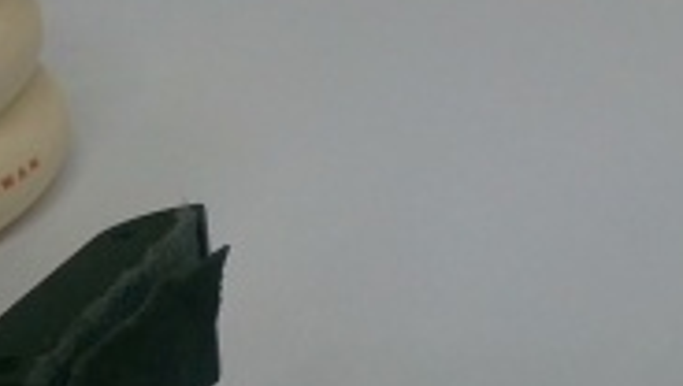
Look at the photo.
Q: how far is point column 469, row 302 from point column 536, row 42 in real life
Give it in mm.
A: That's roughly 151 millimeters.
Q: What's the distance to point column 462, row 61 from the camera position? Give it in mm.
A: About 314 millimeters from the camera.
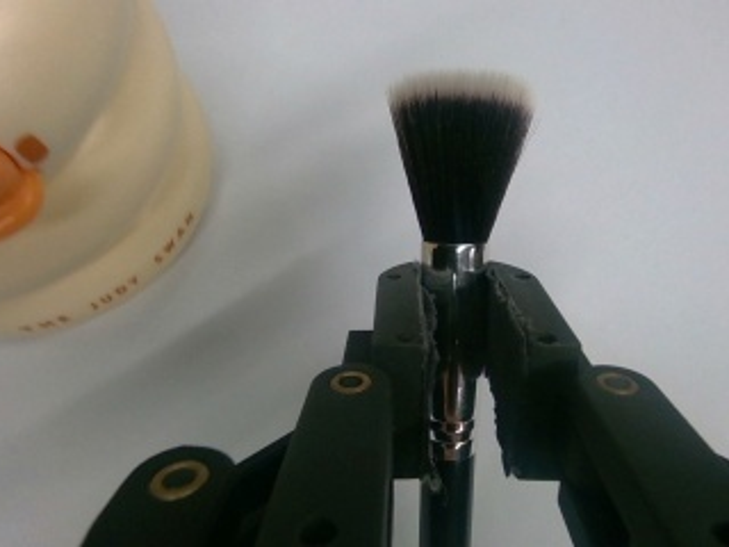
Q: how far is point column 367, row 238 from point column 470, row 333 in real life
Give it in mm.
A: That's roughly 77 millimeters.
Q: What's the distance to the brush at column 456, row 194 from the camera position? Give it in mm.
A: About 89 millimeters from the camera.
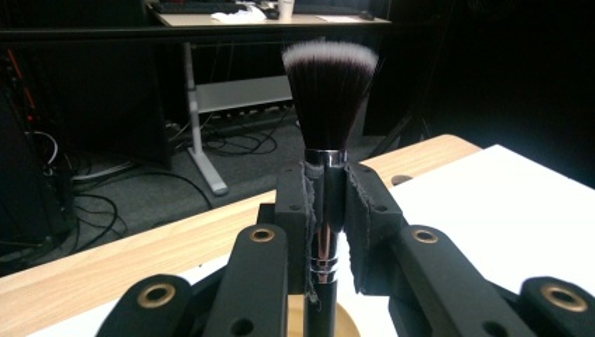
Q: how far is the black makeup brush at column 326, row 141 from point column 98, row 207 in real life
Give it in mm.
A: That's roughly 1567 millimeters.
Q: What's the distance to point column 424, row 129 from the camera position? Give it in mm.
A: About 1609 millimeters from the camera.
